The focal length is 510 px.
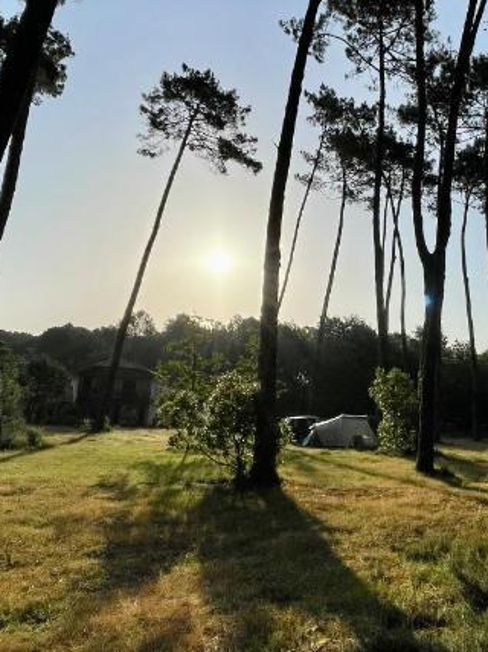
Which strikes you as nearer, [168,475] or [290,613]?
[290,613]

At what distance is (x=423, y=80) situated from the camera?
12.6 m

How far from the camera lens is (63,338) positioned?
6663 centimetres

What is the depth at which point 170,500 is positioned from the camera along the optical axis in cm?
875

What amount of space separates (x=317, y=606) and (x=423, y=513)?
3.50 meters

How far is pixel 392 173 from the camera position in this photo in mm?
21963

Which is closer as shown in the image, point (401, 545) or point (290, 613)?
point (290, 613)

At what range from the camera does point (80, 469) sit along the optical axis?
12.2m

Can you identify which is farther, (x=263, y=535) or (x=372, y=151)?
(x=372, y=151)

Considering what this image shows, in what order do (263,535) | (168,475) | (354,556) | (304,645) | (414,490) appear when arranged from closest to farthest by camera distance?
(304,645)
(354,556)
(263,535)
(414,490)
(168,475)

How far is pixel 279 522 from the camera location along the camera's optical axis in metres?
7.14

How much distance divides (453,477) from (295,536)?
6008mm

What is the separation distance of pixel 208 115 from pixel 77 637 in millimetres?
21625

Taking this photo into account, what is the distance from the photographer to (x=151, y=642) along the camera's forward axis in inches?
153

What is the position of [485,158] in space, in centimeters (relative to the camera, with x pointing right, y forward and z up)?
(972, 1870, 674)

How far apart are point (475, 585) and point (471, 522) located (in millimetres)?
2272

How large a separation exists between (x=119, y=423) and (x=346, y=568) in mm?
38002

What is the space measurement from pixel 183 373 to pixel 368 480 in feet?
15.0

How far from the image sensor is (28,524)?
723 centimetres

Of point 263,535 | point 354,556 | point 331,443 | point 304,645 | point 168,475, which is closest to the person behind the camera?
point 304,645

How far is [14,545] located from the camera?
249 inches

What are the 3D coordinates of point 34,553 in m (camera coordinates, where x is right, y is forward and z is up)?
(-2.10, 6.06, -2.34)

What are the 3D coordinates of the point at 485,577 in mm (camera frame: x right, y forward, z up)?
(2157, 4427, -2181)
